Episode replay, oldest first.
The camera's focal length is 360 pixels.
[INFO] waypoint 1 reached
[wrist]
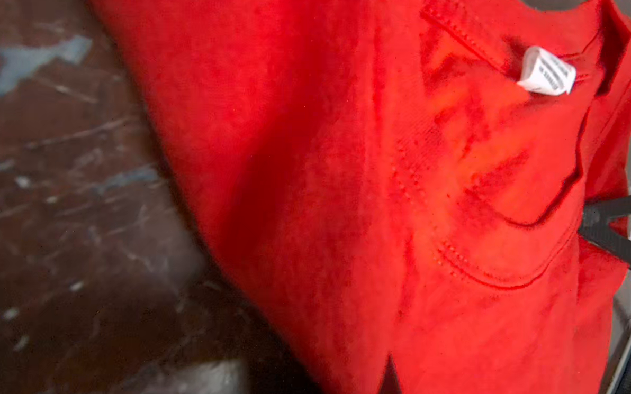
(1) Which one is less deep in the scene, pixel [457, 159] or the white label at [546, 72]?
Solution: Pixel [457, 159].
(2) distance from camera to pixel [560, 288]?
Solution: 17.3 cm.
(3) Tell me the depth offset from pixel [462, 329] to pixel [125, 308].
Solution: -4.9 cm.
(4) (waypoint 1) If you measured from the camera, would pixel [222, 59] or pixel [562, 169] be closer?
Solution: Pixel [222, 59].
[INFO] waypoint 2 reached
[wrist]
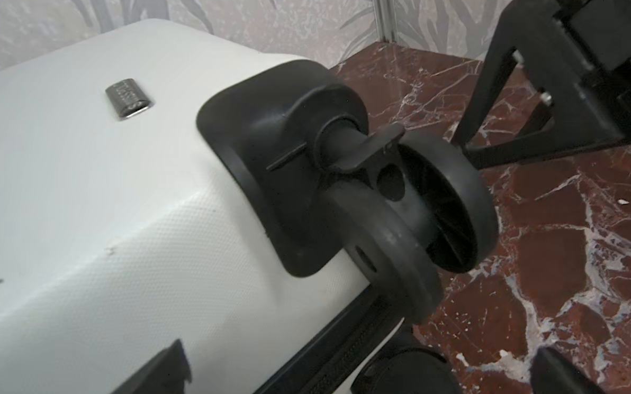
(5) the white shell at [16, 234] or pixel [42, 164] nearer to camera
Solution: The white shell at [16, 234].
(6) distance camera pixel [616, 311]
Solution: 24.3 cm.
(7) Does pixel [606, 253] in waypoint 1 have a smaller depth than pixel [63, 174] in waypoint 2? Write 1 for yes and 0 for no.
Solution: 0
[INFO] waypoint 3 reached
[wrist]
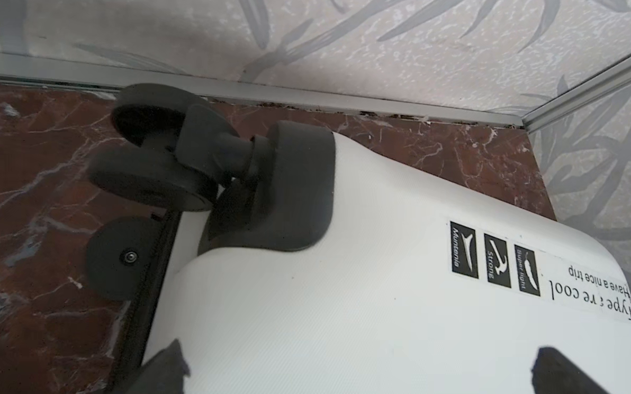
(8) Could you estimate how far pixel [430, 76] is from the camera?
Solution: 50.3 cm.
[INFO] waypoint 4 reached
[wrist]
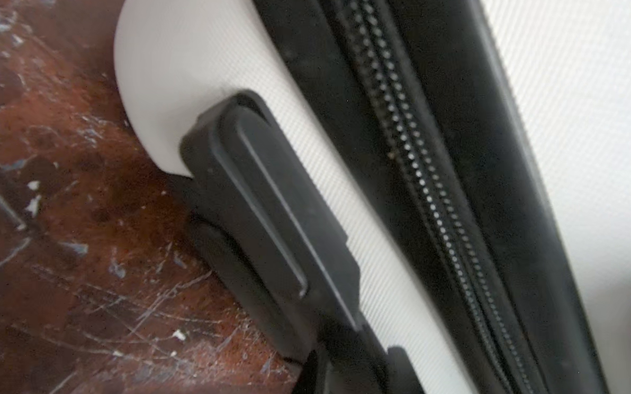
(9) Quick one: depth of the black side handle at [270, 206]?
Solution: 8.2 cm.
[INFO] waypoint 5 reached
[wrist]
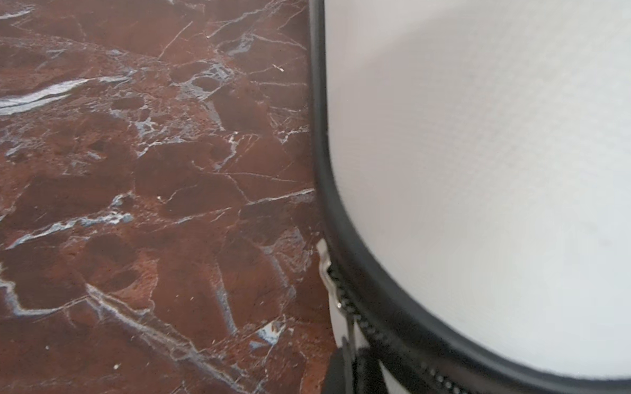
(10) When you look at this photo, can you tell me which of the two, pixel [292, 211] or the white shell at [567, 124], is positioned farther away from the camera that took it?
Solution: Pixel [292, 211].
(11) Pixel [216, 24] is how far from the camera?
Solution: 33.4 cm.
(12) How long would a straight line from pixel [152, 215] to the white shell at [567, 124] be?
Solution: 21.5 cm.
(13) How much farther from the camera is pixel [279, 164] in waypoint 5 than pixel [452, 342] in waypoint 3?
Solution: 5.7 cm.
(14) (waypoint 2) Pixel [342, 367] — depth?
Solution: 17.2 cm.
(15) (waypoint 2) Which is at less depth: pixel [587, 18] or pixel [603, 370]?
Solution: Pixel [587, 18].
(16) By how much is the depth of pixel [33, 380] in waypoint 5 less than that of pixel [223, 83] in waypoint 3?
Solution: 25.3 cm.
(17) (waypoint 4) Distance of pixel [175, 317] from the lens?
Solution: 14.0 cm.
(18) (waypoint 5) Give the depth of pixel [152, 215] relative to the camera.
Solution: 21.9 cm.
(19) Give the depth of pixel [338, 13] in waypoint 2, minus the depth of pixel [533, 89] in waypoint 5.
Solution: 66.4 cm.
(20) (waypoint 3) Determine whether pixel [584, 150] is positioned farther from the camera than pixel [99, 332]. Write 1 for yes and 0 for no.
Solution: 1
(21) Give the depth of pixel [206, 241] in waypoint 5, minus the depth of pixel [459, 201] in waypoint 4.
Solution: 14.1 cm.
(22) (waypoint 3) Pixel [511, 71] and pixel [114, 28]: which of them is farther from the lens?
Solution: Pixel [511, 71].
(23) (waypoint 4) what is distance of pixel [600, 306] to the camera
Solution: 7.1 cm.
